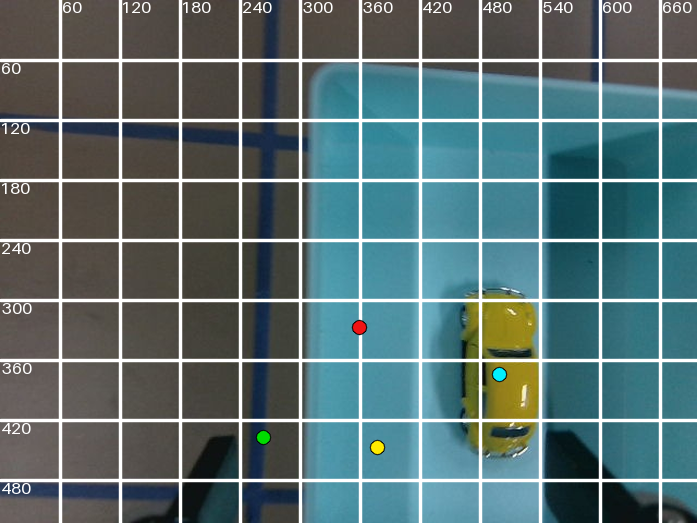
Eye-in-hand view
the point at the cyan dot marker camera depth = 31 centimeters.
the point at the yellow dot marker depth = 34 centimeters.
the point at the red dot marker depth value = 34 centimeters.
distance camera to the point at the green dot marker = 34 centimeters.
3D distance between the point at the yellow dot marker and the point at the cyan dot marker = 10 centimeters.
